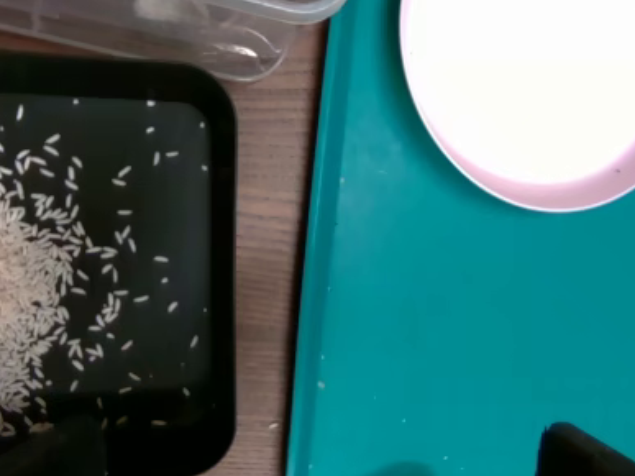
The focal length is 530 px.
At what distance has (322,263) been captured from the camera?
28.4 centimetres

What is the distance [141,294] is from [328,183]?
111mm

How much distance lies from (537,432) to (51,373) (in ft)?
0.912

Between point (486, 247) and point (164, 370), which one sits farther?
point (486, 247)

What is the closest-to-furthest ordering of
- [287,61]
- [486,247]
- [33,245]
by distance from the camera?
[33,245] < [287,61] < [486,247]

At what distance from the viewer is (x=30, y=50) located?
0.250 m

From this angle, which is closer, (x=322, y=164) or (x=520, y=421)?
(x=322, y=164)

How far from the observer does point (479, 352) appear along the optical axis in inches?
12.20

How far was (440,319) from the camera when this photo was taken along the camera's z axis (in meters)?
0.303

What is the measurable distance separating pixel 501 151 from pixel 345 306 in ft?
0.405

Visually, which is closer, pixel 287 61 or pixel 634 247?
pixel 287 61

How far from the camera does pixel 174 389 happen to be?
27.3cm

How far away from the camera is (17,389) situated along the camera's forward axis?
256 millimetres

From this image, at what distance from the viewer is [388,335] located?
297mm

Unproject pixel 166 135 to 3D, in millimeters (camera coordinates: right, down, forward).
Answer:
(-74, -50, 264)

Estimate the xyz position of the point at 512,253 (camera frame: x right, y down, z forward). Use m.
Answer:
(0.114, 0.009, 0.310)

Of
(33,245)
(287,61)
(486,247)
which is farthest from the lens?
(486,247)

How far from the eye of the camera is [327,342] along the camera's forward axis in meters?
0.289

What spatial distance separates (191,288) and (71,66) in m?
0.114

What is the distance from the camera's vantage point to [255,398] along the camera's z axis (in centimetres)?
28.5

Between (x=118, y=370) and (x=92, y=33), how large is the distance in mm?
163

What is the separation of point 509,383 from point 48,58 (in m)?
0.292

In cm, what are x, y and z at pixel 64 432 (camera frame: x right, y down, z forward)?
(-4.0, 3.0, 8.3)
